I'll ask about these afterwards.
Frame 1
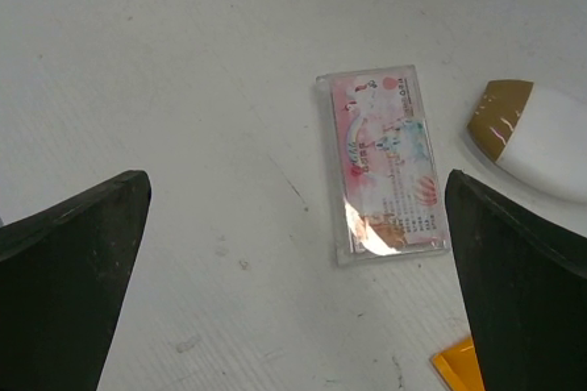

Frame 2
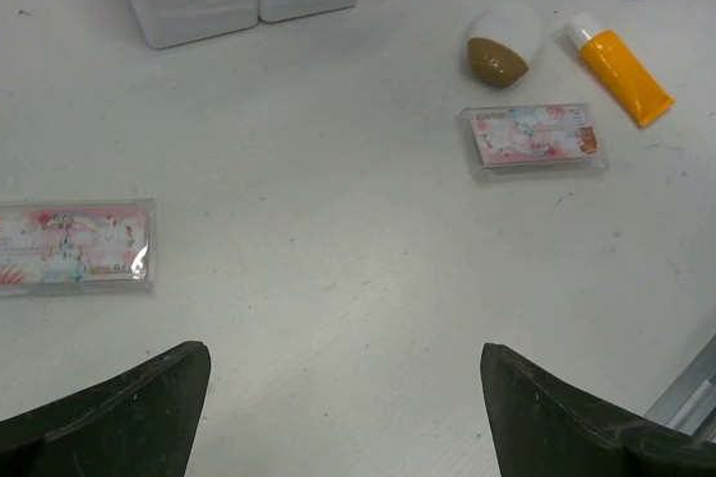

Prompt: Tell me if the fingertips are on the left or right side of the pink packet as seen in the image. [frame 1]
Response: left

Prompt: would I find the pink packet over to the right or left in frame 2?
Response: left

